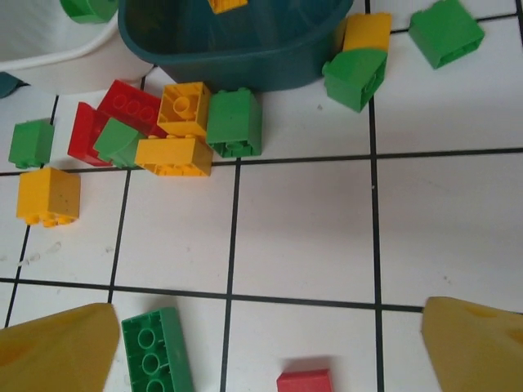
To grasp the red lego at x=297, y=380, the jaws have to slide right.
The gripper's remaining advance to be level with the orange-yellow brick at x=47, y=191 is 16.2 centimeters.
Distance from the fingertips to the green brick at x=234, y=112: 16.5 centimeters.
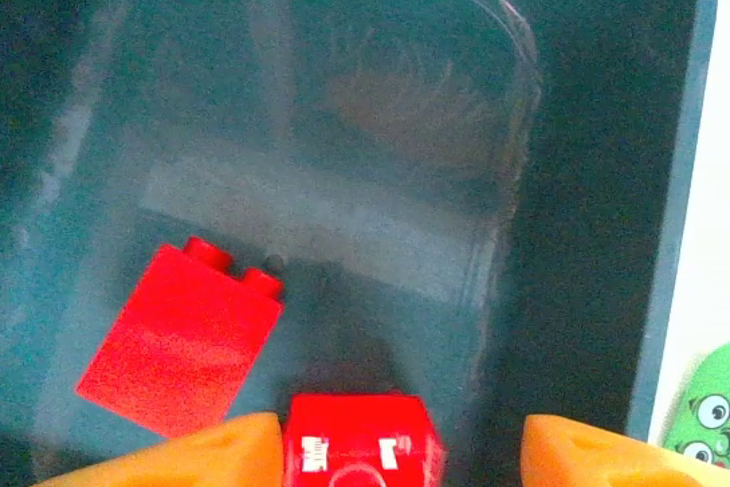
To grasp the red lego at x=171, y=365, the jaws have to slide left.
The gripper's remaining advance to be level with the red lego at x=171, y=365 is 2.7 centimeters.
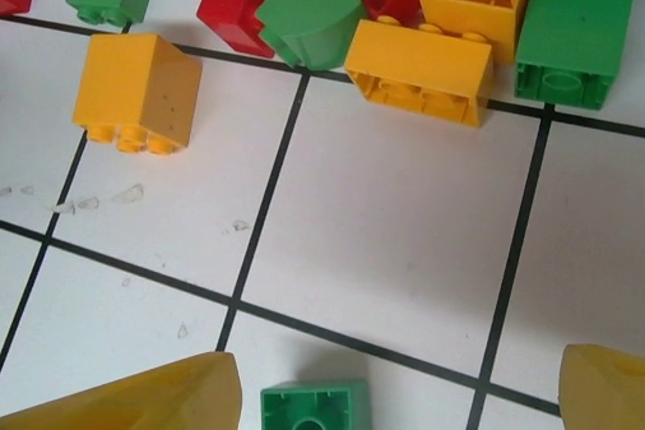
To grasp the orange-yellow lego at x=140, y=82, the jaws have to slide left.
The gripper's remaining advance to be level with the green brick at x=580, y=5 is 10.2 centimeters.
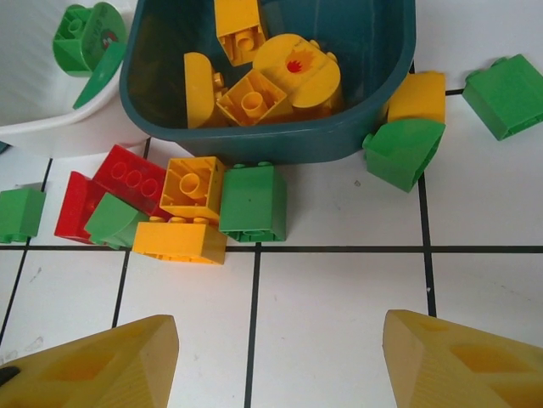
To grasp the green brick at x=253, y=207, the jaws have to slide left.
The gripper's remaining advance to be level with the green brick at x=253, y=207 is 10.2 centimeters.
